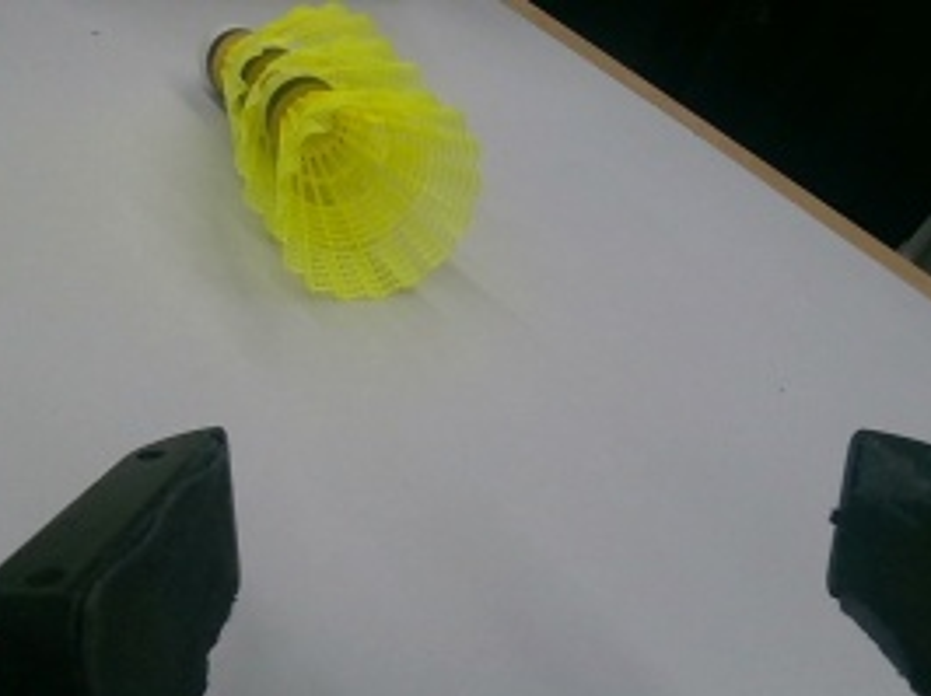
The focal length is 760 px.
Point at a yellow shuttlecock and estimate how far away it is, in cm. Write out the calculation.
Pixel: (351, 148)
Edge pixels: (245, 183), (459, 115)
Span in pixels = √((459 - 245)² + (183 - 115)²) = 225 px
Real span ≈ 6.7 cm
Depth = focal length · real span / span in pixels = 760 · 6.7 / 225 = 22.6 cm
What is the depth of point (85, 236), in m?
0.21
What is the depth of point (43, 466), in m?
0.16
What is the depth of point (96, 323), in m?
0.19
